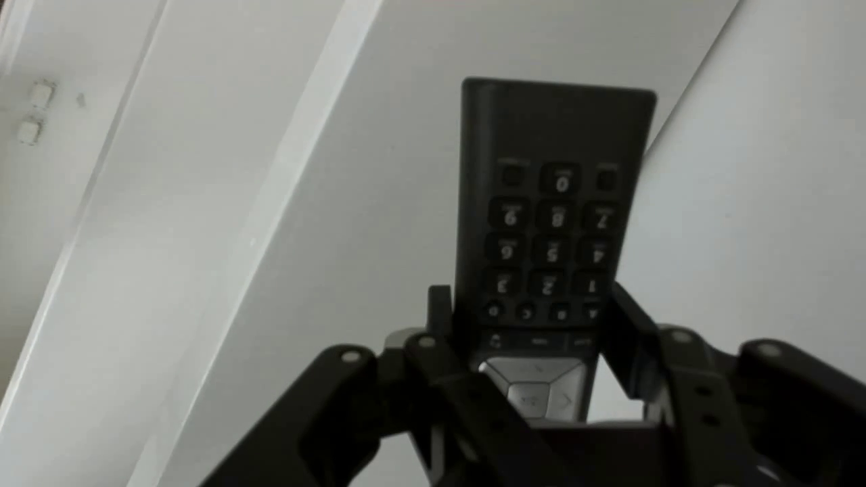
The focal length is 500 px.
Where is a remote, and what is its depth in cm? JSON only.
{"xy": [551, 136], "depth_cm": 12.2}
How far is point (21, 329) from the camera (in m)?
0.821
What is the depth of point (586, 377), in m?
0.148
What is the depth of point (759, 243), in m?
0.308
